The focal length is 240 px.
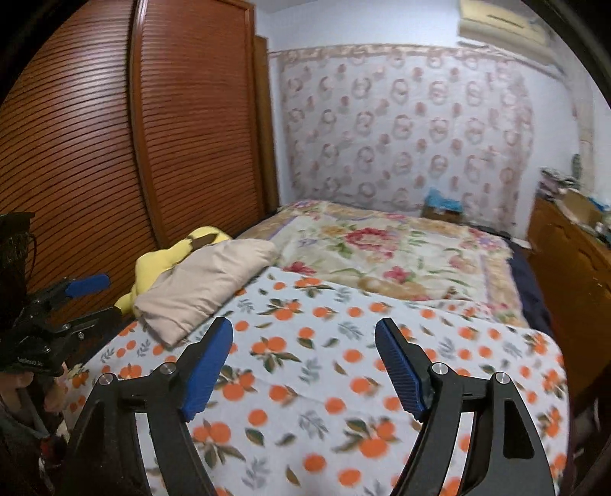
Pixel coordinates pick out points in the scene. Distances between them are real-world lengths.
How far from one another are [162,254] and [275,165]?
175.2cm

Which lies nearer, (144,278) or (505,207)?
(144,278)

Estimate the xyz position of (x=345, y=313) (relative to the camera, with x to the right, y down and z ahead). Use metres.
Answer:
(0.052, 0.072, 0.310)

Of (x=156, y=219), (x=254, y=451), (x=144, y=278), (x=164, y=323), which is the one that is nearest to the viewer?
(x=254, y=451)

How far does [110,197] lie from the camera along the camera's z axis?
1.861 ft

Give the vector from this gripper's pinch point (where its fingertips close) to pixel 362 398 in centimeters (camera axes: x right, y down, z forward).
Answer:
(5.4, 10.2, 7.5)

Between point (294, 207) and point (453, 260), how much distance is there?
2.921ft

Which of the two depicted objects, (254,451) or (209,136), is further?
(209,136)

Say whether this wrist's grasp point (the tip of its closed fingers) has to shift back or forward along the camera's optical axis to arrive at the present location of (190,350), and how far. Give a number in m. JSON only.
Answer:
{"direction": "back", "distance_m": 0.045}

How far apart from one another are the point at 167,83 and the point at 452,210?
182.1 centimetres

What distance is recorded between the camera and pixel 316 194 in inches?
83.63

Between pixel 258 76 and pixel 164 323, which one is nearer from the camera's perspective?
pixel 164 323

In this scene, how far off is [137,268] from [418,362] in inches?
25.24

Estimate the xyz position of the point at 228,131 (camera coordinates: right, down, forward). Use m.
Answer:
(-0.370, -0.604, 0.961)

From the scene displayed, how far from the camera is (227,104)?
0.90 metres

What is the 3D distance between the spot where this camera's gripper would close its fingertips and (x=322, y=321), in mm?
180

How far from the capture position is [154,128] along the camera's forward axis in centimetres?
62.3

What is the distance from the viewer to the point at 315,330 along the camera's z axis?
28.8 centimetres

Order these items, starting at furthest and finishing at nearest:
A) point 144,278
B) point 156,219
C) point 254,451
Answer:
1. point 156,219
2. point 144,278
3. point 254,451

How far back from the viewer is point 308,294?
349 mm

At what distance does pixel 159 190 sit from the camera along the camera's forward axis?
0.73 meters

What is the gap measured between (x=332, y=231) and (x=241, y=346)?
927 millimetres

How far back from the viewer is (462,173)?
1.44 meters

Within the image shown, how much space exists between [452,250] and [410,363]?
3.491ft

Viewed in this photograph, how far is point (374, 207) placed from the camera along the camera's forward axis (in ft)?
6.35

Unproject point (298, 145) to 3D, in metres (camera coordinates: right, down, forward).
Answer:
(-0.074, -1.011, 1.947)

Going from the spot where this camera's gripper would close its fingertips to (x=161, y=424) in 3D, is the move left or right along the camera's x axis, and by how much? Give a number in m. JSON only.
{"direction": "left", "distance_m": 0.044}
